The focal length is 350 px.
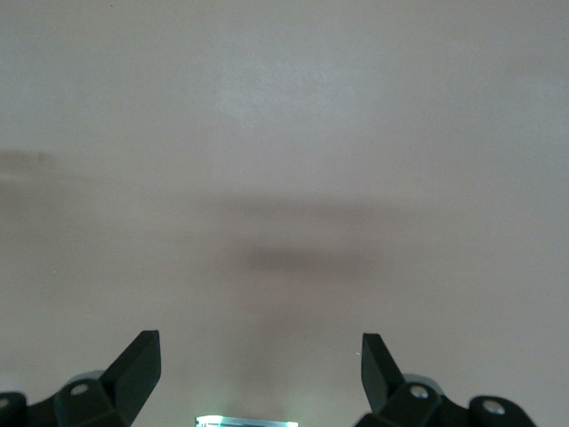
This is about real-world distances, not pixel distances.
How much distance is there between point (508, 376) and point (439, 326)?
0.167 meters

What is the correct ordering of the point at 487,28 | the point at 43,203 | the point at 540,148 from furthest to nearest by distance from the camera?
the point at 43,203 > the point at 540,148 > the point at 487,28

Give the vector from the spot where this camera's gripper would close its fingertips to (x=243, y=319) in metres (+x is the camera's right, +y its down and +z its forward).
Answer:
(-0.066, 0.126, 0.443)

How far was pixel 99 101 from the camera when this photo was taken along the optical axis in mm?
535

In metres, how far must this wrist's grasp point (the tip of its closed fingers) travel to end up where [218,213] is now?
0.421

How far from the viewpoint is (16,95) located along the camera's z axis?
21.11 inches

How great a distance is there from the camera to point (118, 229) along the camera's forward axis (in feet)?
1.897

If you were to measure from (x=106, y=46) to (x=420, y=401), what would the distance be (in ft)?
1.991

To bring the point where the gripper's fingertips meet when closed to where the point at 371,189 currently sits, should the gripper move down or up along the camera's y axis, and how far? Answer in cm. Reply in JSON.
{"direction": "up", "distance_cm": 10.1}

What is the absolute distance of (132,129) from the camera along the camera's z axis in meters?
0.542

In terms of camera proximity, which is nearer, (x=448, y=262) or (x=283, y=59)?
(x=283, y=59)

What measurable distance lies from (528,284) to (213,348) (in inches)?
21.99

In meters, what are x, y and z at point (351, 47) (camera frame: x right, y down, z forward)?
(0.096, -0.249, 0.508)

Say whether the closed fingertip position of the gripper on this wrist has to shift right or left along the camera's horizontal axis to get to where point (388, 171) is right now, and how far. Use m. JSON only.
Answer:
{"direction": "right", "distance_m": 0.173}

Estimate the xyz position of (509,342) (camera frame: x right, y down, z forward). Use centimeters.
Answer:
(39.5, 22.7, 60.3)

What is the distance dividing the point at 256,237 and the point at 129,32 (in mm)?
368

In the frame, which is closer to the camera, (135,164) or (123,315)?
(135,164)

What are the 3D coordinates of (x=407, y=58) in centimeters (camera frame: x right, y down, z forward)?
(18.0, -23.4, 50.9)

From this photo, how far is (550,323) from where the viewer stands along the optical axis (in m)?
0.593

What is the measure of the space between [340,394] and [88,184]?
1.894 ft

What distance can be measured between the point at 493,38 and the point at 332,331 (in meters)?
0.527

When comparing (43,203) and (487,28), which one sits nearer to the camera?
(487,28)

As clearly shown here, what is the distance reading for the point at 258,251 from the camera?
580mm

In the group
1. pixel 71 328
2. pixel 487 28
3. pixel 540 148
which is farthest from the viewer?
pixel 71 328

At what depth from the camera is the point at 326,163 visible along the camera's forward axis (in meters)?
0.546

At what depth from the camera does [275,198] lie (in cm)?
56.0

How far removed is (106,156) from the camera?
21.75 inches
